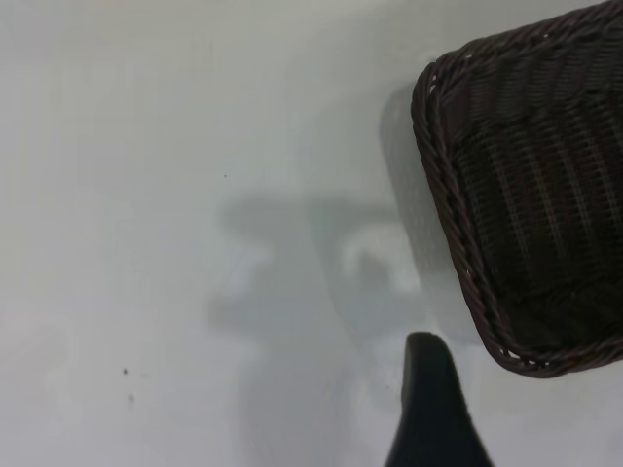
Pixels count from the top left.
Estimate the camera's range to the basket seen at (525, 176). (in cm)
I'd estimate 44.1cm.
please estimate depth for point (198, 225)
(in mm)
Somewhere near 449mm.
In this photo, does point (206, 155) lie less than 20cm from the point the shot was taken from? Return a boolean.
False
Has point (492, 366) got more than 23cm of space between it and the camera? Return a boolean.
True
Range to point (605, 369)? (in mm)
448mm or so.
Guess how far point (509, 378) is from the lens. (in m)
It's roughly 0.447m from the lens.
